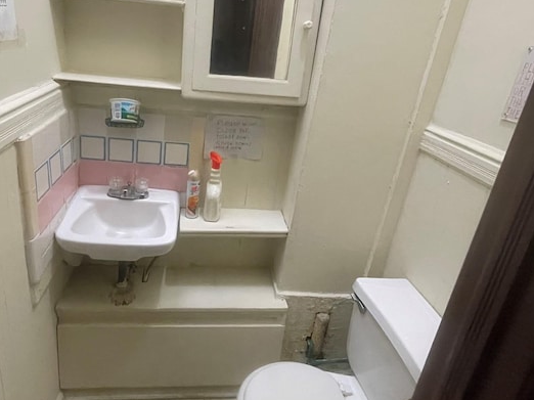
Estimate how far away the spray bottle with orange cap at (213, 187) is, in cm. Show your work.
Edge pixels: (218, 153), (210, 222)
Physical size ≈ 28.0 cm
Apparent size = sqrt((218 - 210)^2 + (222 - 153)^2) = 69 px
Focal length ≈ 360 px
Distance = focal length * physical size / apparent size = 360 * 28.0 / 69 = 146.1 cm
